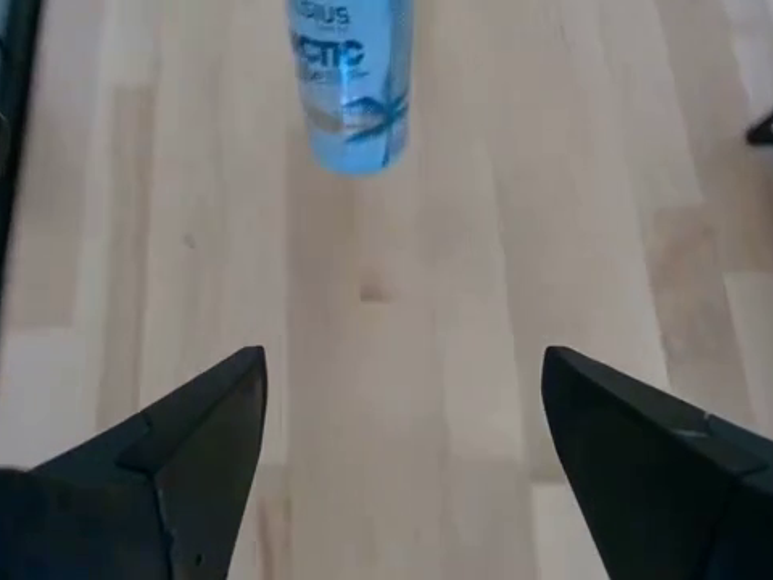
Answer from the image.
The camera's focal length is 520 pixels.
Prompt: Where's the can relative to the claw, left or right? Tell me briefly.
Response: With respect to the fingers, the can is located on the left.

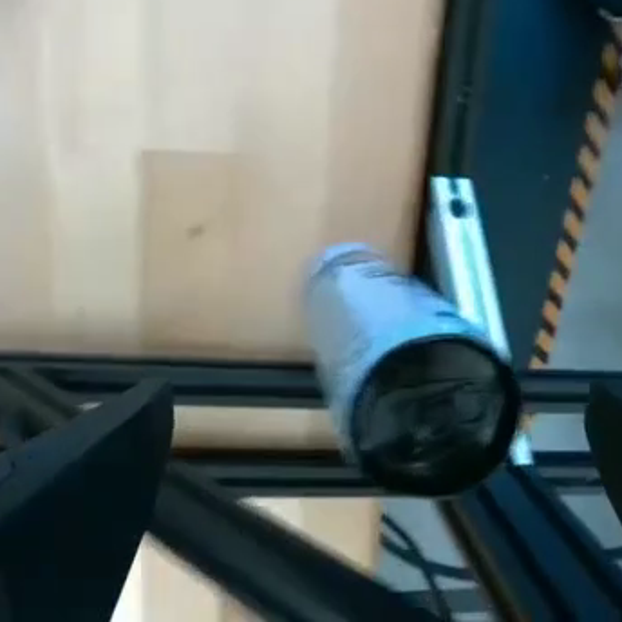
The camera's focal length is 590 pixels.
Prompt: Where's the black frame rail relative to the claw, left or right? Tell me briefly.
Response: With respect to the fingers, the black frame rail is located on the left.

